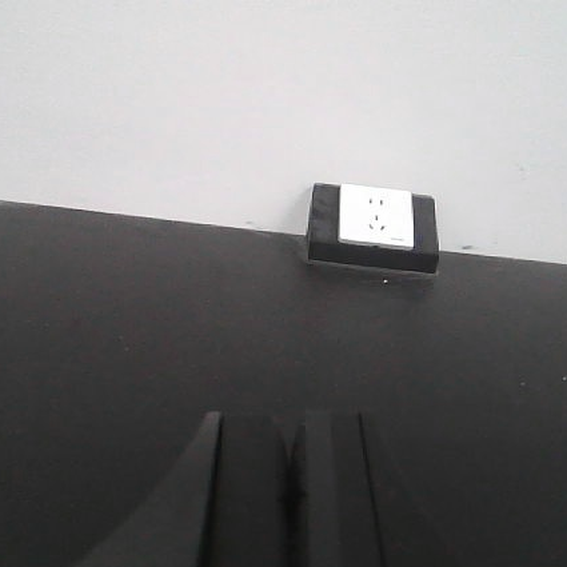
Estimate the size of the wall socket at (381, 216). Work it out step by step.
Real size ≈ 8.5 cm
Endpoints: (339, 213), (412, 219)
Apparent size = √((412 − 339)² + (219 − 213)²) = 73 px
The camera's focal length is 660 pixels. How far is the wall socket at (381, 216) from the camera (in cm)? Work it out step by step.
Distance from the camera = focal length × real size / apparent size = 660 × 8.5 / 73 = 76.8 cm
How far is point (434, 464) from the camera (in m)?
0.414
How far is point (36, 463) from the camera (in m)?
0.368
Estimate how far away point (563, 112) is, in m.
0.760
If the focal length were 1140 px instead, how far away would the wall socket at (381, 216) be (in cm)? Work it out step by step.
Distance from the camera = focal length × real size / apparent size = 1140 × 8.5 / 73 = 132.7 cm
